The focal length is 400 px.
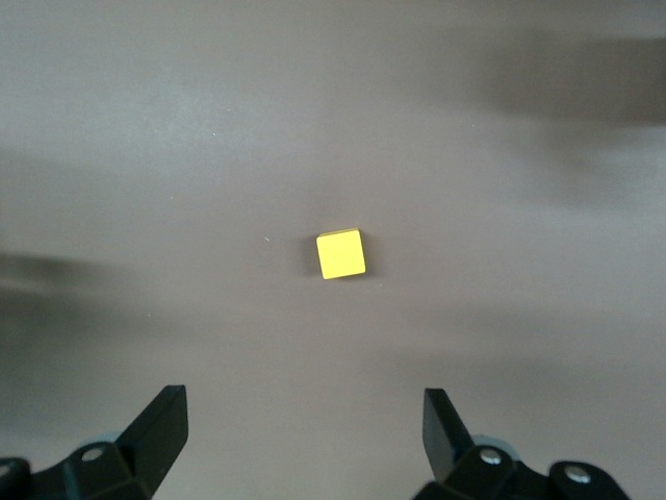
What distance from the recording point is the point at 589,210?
19.23 inches

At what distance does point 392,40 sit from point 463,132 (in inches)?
5.42

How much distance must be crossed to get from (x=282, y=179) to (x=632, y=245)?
43.9 centimetres

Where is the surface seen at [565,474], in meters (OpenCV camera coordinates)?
(0.055, 0.054, 0.096)

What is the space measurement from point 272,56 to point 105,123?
0.736 feet

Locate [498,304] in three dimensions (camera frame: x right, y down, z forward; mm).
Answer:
(207, 67, 508)

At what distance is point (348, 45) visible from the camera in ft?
1.56

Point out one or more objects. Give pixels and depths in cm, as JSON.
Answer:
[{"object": "yellow block", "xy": [342, 254], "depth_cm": 46.0}]

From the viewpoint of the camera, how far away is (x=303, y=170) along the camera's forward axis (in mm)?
496

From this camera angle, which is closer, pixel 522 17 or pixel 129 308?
pixel 522 17

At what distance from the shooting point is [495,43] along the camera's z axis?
46.8 cm

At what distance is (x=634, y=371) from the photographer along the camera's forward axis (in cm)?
51.2

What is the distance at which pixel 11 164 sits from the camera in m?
0.51

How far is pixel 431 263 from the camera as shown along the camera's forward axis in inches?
19.87

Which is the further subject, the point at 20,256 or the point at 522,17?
the point at 20,256

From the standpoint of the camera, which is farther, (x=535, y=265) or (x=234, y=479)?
(x=234, y=479)

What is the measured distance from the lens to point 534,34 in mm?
465

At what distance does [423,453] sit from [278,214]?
37.2 cm
